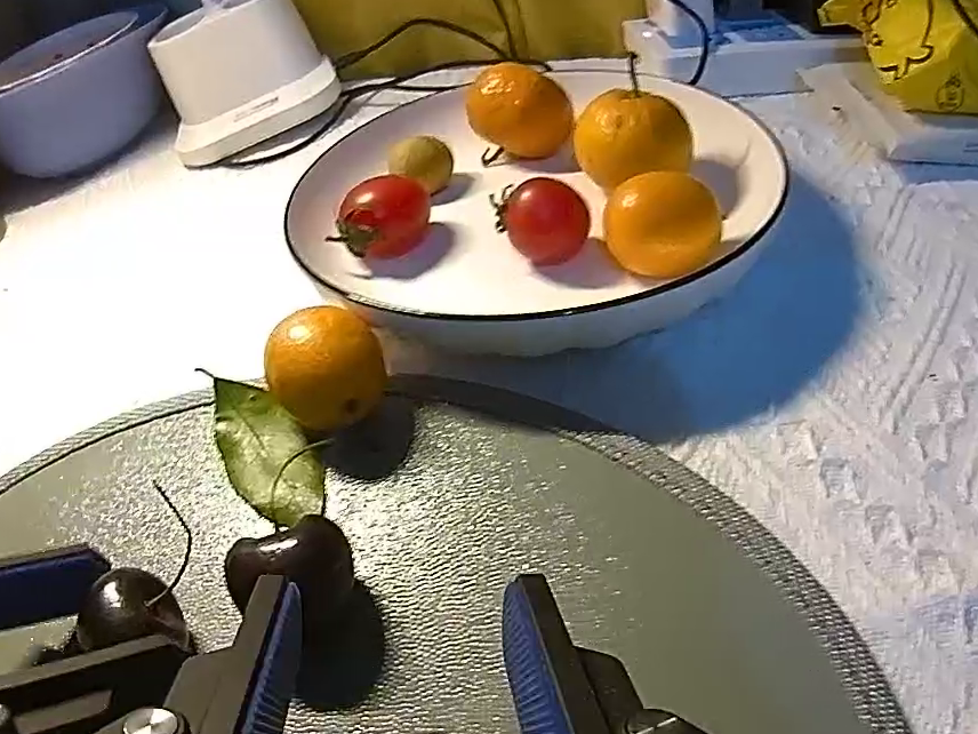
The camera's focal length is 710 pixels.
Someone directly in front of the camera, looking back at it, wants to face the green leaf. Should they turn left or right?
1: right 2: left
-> 1: right
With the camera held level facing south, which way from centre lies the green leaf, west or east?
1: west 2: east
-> 2: east
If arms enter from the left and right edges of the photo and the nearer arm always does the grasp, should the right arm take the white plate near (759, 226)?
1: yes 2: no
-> 1: yes
